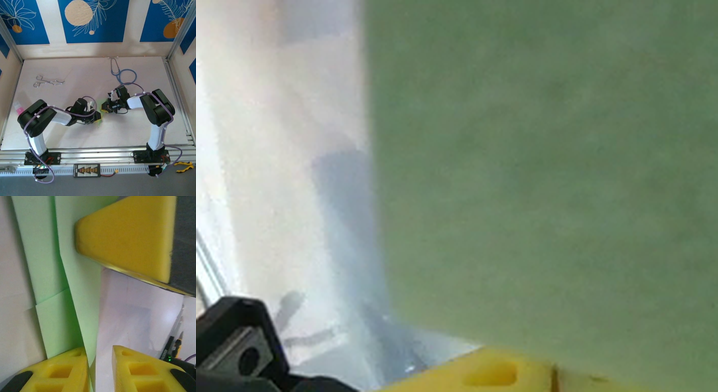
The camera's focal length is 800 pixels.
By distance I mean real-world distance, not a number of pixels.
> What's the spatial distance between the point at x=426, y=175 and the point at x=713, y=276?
around 1.0 inches
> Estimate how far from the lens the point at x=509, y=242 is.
around 2.6 inches
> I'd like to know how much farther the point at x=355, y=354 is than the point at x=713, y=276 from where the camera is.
around 7.1 inches
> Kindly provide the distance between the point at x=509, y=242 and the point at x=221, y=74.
around 9.7 inches
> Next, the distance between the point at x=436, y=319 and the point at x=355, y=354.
around 7.0 inches
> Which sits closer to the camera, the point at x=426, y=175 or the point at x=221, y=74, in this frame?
the point at x=426, y=175
